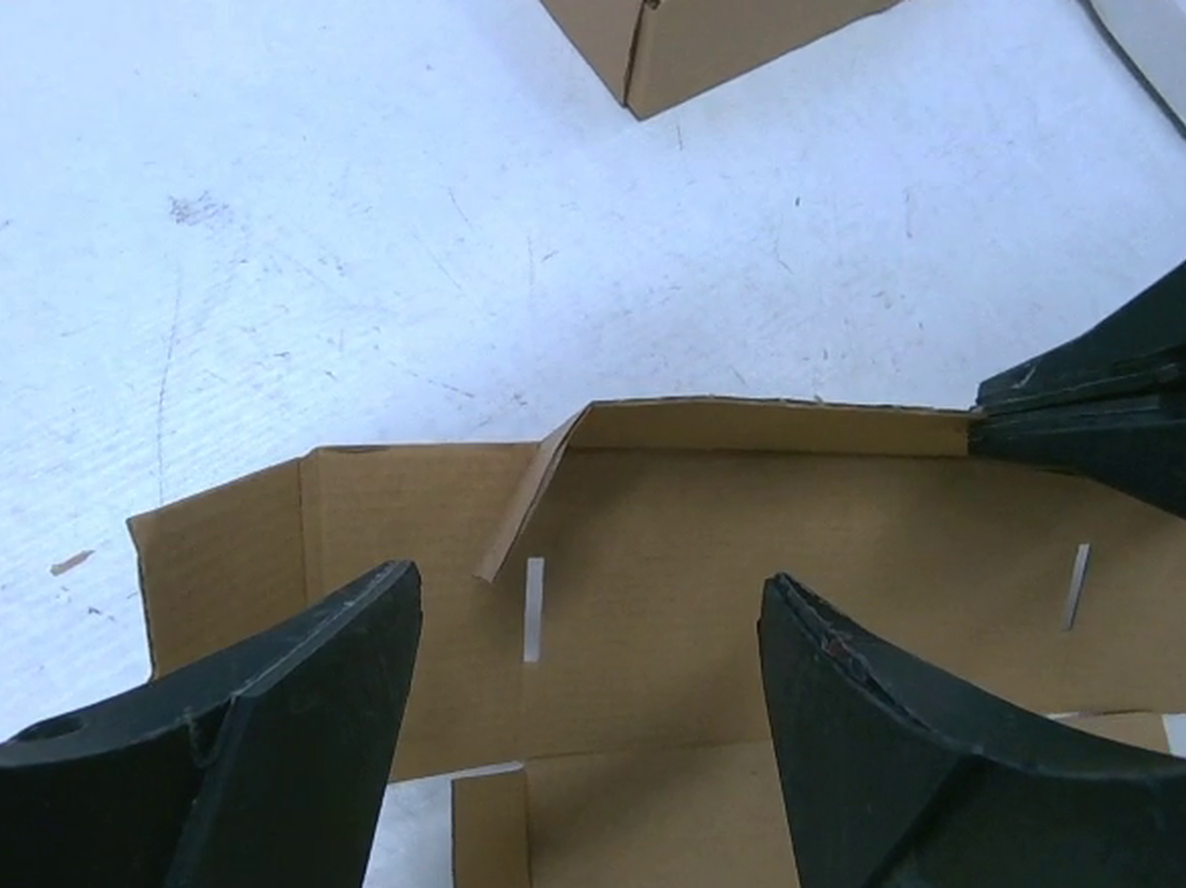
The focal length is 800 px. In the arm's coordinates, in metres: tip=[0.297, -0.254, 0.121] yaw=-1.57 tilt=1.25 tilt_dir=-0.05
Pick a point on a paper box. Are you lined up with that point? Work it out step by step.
Paper box: at (632, 848)
Where the gripper would land if it went straight down: (556, 654)
Gap right in the picture ≈ 0.026 m
Gap up in the picture ≈ -0.052 m
Picture right, in the arm's axes = (cos(yaw), sin(yaw)) = (cos(-1.57), sin(-1.57)) = (0.001, -1.000)
Picture up, in the arm's axes = (-sin(yaw), cos(yaw)) = (1.000, 0.001)
Move = gap right × picture right + gap up × picture up = 0.026 × (0.001, -1.000) + (-0.052) × (1.000, 0.001) = (-0.052, -0.026) m
New position = tip + move = (0.297, -0.254) + (-0.052, -0.026) = (0.245, -0.280) m
Length of the move = √((-0.052)² + (-0.026)²) = 0.058 m
Lined up (within 0.02 m)? 0.058 ≥ 0.02, so no
